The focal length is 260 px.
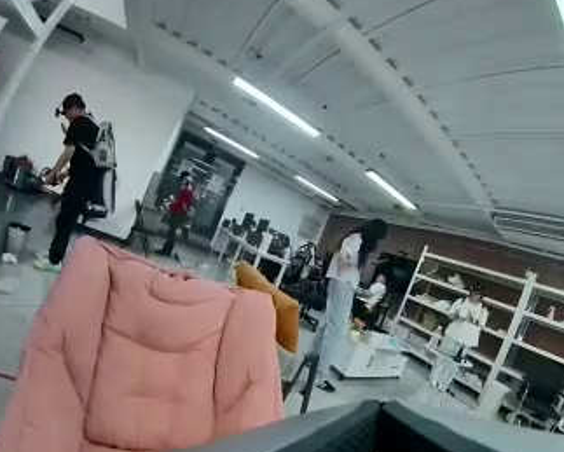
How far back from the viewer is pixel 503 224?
301.5cm

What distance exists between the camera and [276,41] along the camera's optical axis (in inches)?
106.04

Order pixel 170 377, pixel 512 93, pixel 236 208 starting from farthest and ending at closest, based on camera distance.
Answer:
pixel 236 208 > pixel 512 93 > pixel 170 377

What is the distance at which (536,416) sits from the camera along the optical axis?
60.18 inches

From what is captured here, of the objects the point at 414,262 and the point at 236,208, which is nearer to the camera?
the point at 414,262

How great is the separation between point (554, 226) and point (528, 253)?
745 mm

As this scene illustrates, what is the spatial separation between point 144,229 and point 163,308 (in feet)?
13.430

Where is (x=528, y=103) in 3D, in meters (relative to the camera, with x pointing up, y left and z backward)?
(1.141, -1.859, -1.496)

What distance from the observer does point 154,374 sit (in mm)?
700

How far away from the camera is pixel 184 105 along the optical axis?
4.668 meters

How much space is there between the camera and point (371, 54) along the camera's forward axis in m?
2.095

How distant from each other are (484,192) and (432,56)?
7.481 ft

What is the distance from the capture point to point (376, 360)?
2.375 metres

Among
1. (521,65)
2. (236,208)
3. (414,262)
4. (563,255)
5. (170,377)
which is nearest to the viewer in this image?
(170,377)

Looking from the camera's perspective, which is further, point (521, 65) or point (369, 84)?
point (369, 84)

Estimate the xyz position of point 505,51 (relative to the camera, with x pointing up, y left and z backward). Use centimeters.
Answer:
(134.7, -139.9, -129.8)

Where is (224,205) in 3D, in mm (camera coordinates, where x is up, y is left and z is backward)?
(427, 1161, -5665)

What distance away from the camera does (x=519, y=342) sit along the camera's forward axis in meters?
2.216

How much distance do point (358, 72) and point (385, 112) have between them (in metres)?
0.629

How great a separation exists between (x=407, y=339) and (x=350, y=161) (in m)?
3.278

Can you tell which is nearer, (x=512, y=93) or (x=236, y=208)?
(x=512, y=93)

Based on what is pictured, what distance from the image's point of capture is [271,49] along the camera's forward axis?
113.46 inches

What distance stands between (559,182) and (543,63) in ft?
5.311
